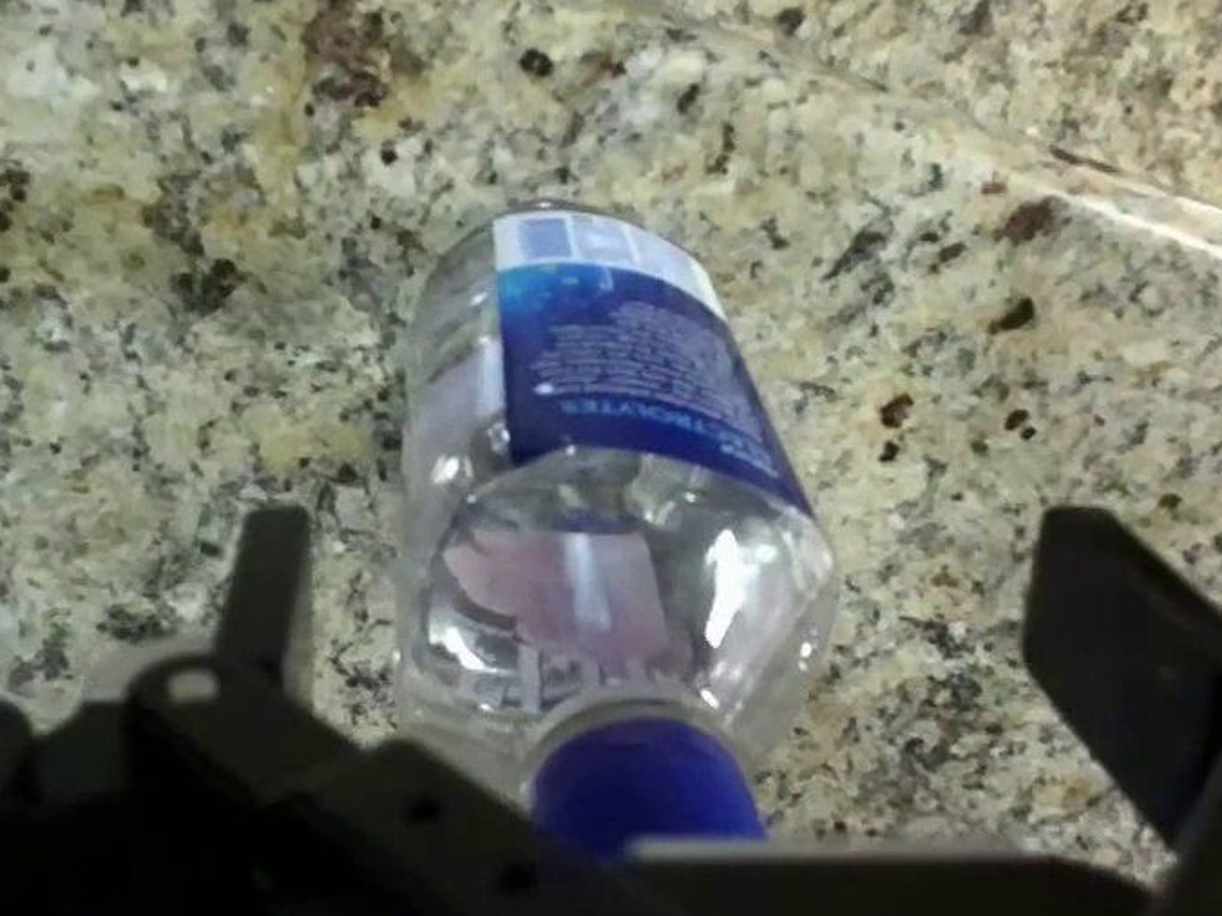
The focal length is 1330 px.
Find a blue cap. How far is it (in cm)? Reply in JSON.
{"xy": [636, 781], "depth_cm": 16.5}
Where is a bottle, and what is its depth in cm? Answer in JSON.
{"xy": [612, 545], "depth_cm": 19.0}
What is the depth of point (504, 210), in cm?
30.5
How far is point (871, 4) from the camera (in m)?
0.396
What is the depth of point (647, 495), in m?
0.193
